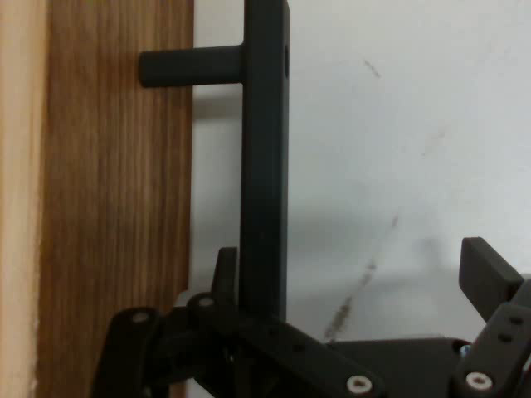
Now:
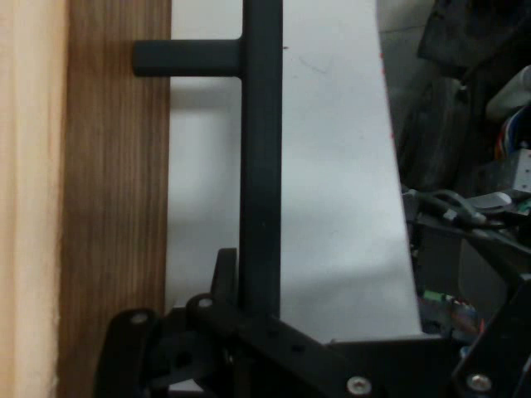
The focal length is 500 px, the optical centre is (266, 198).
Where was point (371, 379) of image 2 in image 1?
on the gripper
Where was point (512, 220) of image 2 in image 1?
out of view
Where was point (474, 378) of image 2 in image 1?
on the gripper
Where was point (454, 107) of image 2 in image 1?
out of view
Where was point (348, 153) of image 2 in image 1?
out of view
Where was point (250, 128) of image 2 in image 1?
moved
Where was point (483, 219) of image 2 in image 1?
out of view
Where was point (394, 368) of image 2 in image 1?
on the gripper
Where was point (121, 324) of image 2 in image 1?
on the gripper
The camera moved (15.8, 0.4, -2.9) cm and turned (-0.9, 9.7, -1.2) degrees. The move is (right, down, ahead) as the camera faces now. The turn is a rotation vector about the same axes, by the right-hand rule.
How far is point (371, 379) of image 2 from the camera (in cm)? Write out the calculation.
Same point in image 1: it moves with the camera, so can't triangulate
Depth by eye: about 9.4 cm
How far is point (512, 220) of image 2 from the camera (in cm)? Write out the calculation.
Same point in image 1: out of view, so can't triangulate
Depth by eye: about 56.5 cm
